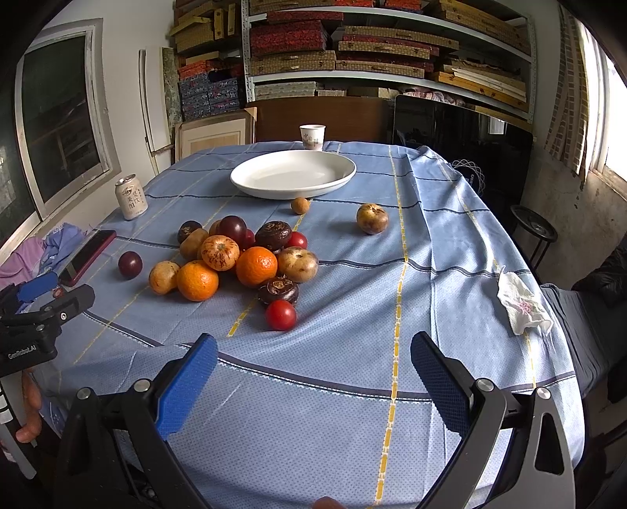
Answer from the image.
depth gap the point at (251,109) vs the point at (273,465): 44.8 in
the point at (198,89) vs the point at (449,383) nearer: the point at (449,383)
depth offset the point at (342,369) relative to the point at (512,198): -38.6 in
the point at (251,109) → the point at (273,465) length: 65.0 in
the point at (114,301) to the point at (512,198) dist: 75.0 in
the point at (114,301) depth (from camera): 9.3 in
